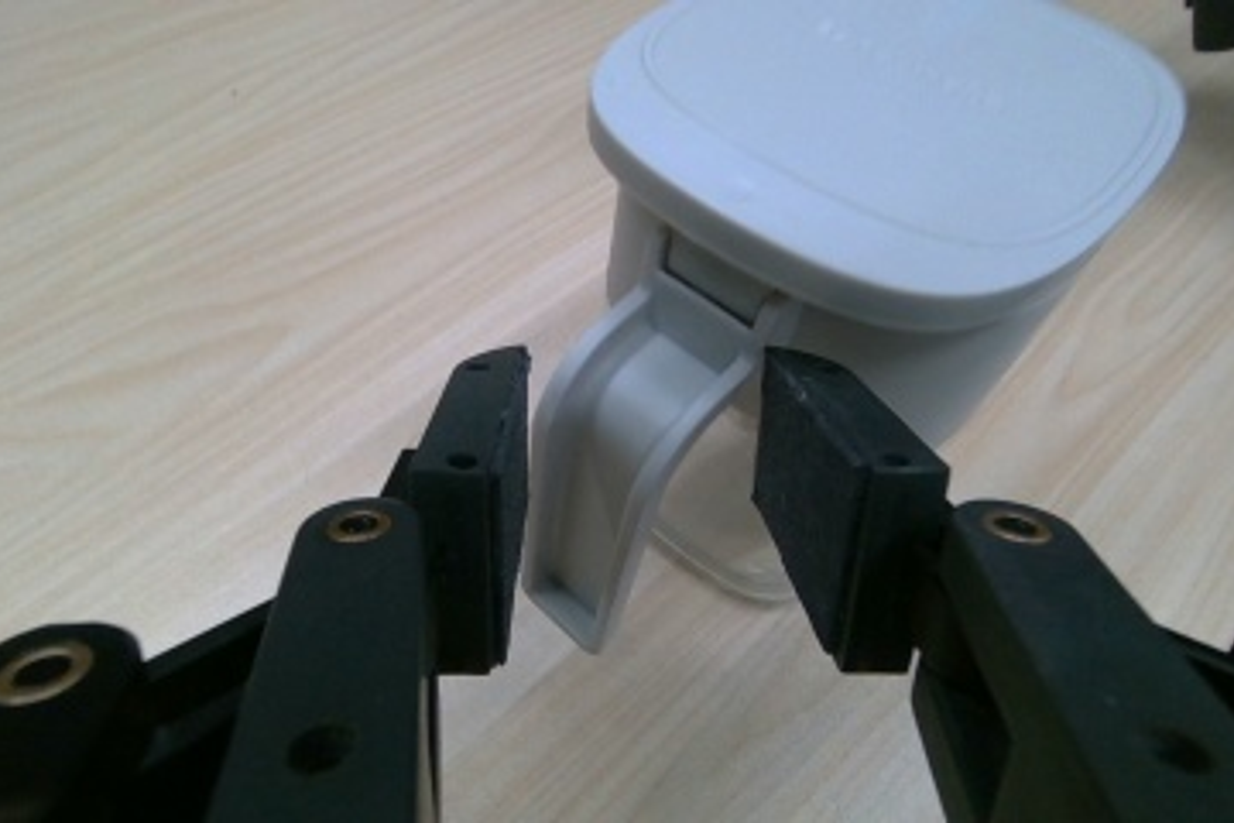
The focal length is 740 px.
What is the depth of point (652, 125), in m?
0.103
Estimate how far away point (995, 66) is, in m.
0.115
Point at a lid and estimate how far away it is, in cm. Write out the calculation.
Pixel: (903, 149)
Edge pixels: (608, 164), (1160, 164)
Span in pixels = 1160 - 608 = 552 px
Actual span: about 7.6 cm
Depth = focal length * actual span / span in pixels = 740 * 7.6 / 552 = 10.2 cm
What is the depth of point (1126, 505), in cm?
20.2
